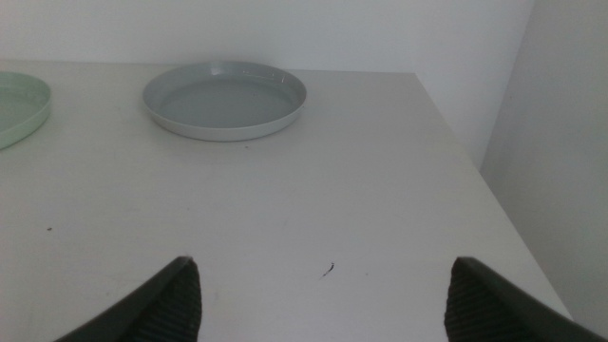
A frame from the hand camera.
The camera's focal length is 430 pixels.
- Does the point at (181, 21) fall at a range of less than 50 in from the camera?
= Yes.
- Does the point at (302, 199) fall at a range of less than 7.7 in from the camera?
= No.
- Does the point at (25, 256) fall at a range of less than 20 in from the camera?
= Yes.
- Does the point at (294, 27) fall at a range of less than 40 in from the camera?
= Yes.
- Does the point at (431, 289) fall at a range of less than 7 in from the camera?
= No.
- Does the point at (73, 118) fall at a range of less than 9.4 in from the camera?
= No.
